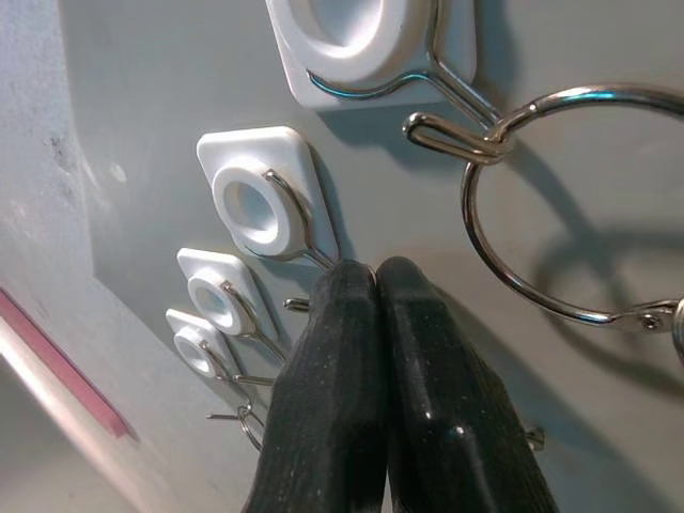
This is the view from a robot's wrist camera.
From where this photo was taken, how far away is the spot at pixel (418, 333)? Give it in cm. around 7 cm
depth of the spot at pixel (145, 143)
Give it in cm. around 15 cm
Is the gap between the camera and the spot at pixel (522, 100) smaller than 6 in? yes
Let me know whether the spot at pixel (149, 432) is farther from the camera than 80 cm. no
